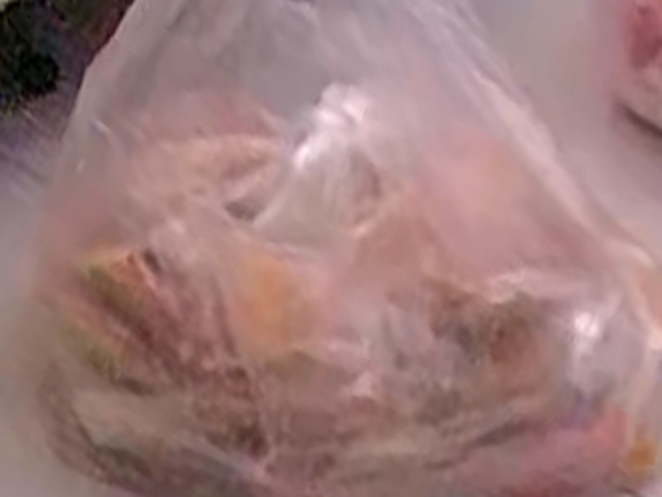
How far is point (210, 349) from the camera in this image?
0.597 m

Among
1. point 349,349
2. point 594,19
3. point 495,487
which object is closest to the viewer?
point 349,349

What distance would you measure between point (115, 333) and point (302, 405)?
9.3 centimetres

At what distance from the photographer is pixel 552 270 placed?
2.051ft

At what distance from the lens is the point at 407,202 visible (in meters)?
0.628

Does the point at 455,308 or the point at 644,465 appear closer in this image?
the point at 455,308

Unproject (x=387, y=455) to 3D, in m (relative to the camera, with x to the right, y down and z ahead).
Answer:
(0.024, 0.086, 0.609)

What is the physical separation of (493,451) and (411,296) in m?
0.086

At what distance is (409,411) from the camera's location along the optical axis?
590mm

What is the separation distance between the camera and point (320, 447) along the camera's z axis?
60.8 cm

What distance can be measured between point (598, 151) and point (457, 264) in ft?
1.185

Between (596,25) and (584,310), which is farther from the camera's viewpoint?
(596,25)

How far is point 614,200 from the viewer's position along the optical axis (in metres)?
0.944

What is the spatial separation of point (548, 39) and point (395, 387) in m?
0.411

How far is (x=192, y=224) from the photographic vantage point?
588 millimetres

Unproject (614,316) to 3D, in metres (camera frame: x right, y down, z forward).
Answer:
(0.123, 0.030, 0.630)

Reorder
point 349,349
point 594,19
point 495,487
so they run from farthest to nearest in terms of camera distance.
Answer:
point 594,19 > point 495,487 > point 349,349

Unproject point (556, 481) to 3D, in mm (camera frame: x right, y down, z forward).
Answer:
(101, 104, 651)

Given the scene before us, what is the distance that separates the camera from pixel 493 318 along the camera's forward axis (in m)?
0.585

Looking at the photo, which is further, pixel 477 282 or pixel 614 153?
pixel 614 153

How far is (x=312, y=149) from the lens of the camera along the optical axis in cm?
64.3

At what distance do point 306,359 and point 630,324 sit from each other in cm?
15.7

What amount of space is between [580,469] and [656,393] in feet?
0.159
